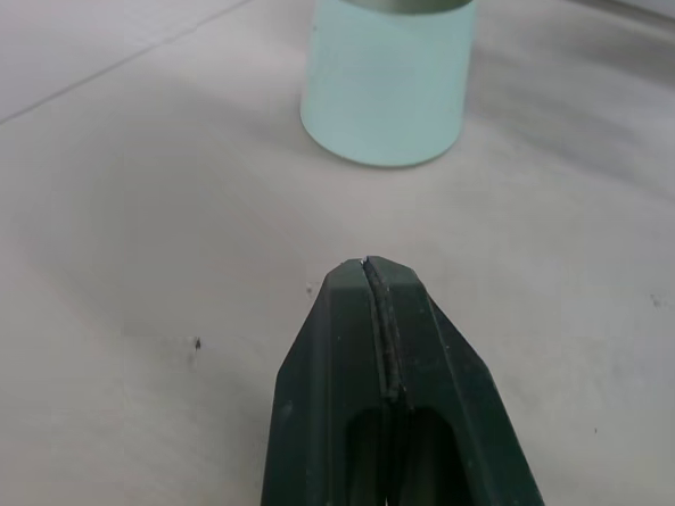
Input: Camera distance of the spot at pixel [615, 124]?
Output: Approx. 22.2 cm.
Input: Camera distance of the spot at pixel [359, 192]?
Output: Approx. 18.4 cm.
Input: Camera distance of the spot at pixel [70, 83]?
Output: Approx. 22.5 cm.
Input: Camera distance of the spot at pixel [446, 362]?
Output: Approx. 6.4 cm.
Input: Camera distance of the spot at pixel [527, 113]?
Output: Approx. 22.5 cm.
